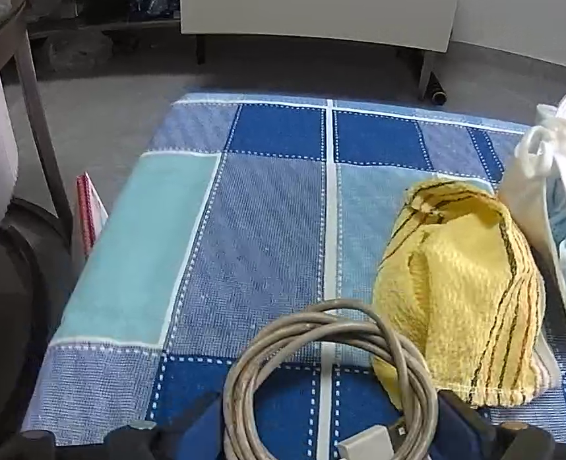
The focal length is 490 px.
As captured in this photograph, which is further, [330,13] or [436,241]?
[330,13]

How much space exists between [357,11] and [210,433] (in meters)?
1.047

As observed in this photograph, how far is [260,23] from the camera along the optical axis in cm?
103.7

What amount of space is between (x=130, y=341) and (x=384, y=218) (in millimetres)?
137

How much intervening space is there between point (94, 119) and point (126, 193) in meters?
0.987

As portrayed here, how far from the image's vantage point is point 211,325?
0.620 feet

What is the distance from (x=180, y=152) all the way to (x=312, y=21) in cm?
86.3

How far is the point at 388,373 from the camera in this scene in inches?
6.49

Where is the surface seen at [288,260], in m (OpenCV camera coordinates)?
(0.002, 0.013, 0.219)

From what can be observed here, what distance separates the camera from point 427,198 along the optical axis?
20.4cm

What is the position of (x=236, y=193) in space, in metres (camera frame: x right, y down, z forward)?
(-0.024, -0.019, 0.256)

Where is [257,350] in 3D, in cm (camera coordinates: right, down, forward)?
(-0.8, 3.6, 14.7)

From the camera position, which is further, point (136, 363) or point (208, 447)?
point (136, 363)

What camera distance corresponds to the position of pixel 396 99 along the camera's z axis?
1226 millimetres

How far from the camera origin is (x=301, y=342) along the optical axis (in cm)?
14.2

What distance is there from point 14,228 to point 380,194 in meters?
0.727

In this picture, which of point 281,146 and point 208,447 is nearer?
point 208,447

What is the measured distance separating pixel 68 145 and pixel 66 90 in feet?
0.998

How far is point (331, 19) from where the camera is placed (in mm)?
1021

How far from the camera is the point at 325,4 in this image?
0.997 m

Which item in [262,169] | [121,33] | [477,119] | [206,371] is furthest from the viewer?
[121,33]

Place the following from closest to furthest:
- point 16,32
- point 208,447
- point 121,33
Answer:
point 208,447
point 16,32
point 121,33

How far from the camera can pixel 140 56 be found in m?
1.403
